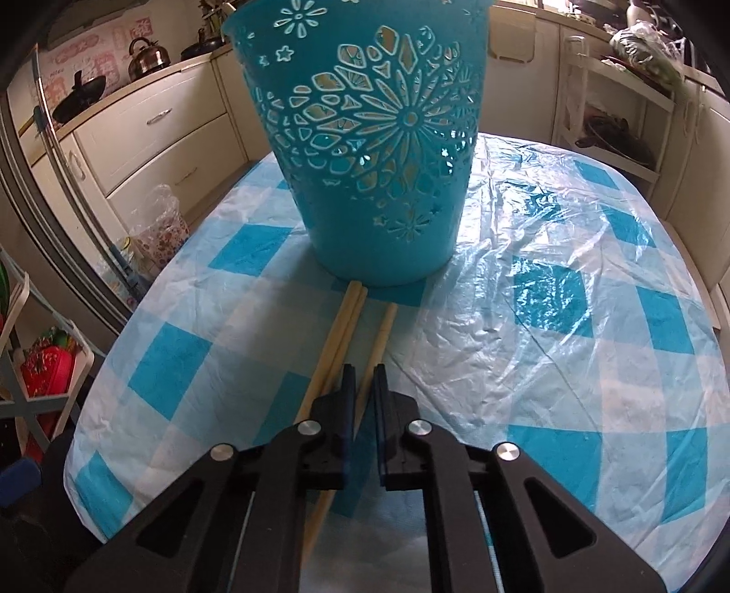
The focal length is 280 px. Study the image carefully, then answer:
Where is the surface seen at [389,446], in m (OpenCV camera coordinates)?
(0.007, 0.042, 0.075)

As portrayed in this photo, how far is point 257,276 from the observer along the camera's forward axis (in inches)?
7.25

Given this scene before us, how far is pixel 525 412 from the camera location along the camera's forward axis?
0.11 meters

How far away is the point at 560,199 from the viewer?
0.673 ft

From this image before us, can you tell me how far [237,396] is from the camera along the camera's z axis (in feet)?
0.43

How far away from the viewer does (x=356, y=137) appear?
0.295ft

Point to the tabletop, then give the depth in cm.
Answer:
(570, 328), 12.9 cm

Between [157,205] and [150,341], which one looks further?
[157,205]

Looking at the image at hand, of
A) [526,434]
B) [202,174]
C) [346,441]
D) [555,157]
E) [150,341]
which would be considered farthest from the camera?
[202,174]

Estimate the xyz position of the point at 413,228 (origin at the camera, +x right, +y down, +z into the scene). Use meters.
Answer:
(0.023, -0.037, 0.131)

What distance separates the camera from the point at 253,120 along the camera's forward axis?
110.3 centimetres

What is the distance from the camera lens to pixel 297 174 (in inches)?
4.54

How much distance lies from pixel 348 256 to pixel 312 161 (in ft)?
0.19

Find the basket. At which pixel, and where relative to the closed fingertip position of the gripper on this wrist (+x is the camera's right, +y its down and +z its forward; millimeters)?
[374, 150], offset (2, -95, -35)

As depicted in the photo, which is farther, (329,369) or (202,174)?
(202,174)

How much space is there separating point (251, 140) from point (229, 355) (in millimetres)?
1484

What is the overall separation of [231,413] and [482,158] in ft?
1.06

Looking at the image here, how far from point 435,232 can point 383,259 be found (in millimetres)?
31

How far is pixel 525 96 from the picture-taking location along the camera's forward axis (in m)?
0.66
